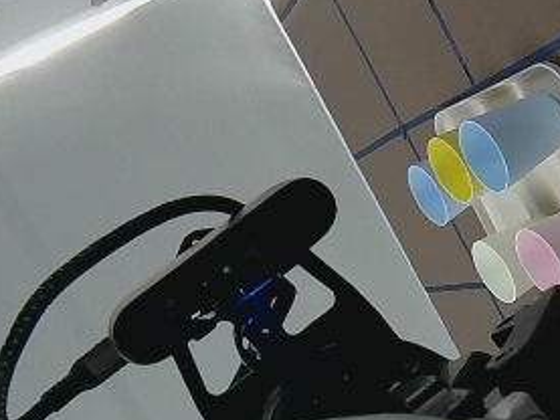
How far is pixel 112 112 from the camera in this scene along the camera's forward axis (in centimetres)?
229.6

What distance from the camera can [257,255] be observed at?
12.14 inches

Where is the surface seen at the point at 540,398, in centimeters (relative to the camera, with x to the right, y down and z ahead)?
(6.5, 4.7, 22.9)

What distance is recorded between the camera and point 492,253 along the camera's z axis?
1.000m

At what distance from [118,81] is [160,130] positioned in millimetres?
149

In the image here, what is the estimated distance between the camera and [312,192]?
1.032ft

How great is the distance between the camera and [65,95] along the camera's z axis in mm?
2278

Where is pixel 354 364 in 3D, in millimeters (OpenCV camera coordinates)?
(23, 47, 284)

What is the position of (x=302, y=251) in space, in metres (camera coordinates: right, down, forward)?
(0.007, 0.014, 0.311)

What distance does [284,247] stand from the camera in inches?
12.20

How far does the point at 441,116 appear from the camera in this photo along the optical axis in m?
1.117

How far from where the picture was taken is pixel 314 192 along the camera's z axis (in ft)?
1.033

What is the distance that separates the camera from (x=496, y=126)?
874 mm

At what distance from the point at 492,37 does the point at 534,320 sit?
747mm
